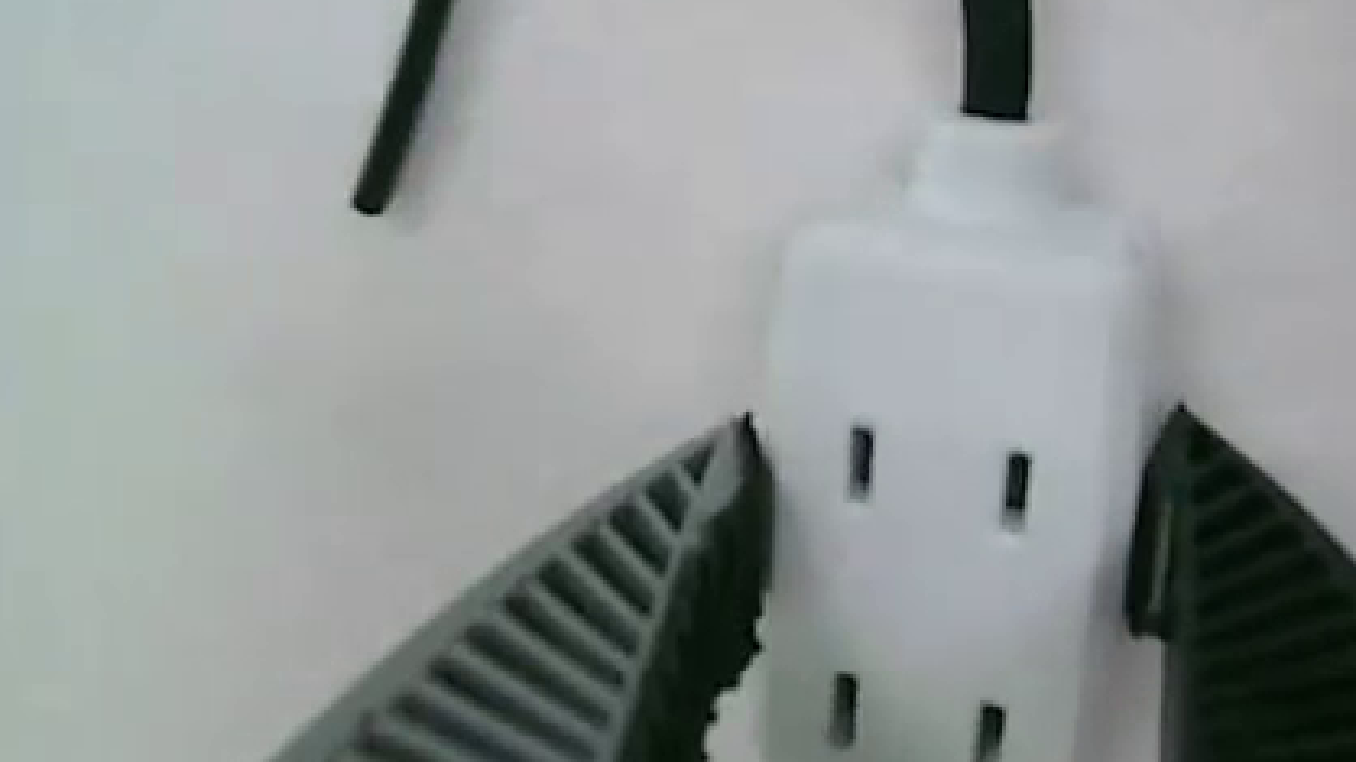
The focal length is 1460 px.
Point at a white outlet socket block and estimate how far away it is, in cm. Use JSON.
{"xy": [955, 546], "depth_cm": 11.0}
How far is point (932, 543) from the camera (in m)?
0.110
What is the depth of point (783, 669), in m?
0.115
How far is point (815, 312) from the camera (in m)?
0.109
